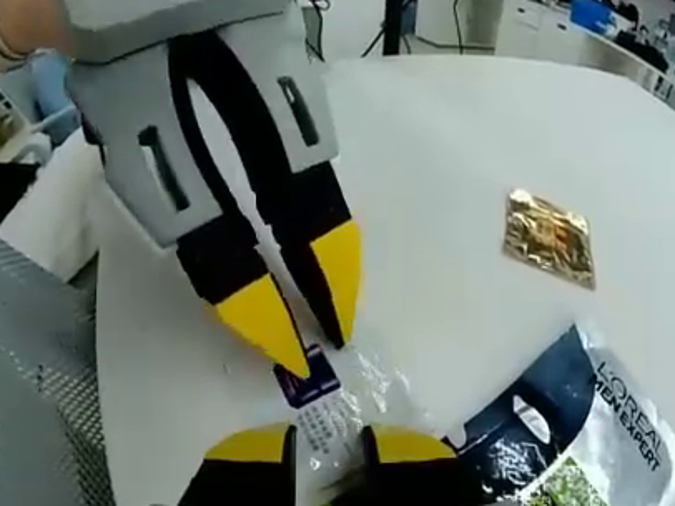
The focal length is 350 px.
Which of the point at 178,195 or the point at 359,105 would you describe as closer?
the point at 178,195

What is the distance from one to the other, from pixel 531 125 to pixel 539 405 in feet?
0.931

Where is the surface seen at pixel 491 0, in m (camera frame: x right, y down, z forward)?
(1.483, -2.459, 2.523)

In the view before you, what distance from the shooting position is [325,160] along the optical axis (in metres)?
0.121

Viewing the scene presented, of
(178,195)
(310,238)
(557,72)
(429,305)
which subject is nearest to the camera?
(178,195)

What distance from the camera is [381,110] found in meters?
0.297

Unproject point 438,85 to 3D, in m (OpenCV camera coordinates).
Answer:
(0.112, -0.188, 0.352)

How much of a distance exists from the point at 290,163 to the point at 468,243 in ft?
0.382

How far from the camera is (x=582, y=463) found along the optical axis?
0.325 feet

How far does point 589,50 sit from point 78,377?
2.711 m

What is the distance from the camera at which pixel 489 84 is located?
37.2 cm

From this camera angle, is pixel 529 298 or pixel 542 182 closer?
pixel 529 298

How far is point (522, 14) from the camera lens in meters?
1.876

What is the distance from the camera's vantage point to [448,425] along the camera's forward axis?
0.120 meters

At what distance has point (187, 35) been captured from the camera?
8.8 centimetres

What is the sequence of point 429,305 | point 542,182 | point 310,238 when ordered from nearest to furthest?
point 310,238
point 429,305
point 542,182

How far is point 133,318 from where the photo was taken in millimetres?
153

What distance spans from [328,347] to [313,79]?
107mm

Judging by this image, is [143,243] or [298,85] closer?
[298,85]

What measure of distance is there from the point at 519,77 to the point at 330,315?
18.66 inches

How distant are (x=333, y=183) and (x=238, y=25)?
0.217 feet

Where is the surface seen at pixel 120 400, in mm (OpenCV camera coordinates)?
(-95, 63, 124)

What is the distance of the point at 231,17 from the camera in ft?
0.295
